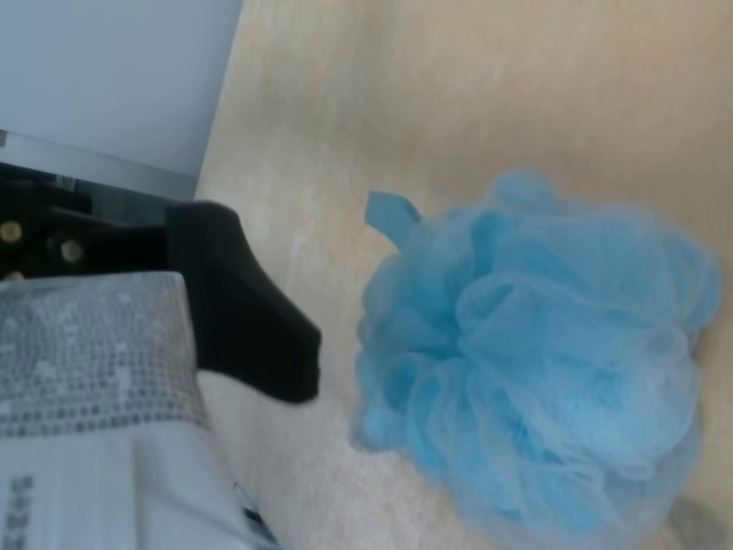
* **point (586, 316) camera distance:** 19.0 centimetres
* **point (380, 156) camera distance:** 40.6 centimetres
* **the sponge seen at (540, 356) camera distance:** 19.3 centimetres
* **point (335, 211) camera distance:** 44.2 centimetres
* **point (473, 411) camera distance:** 20.1 centimetres
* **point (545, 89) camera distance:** 30.8 centimetres
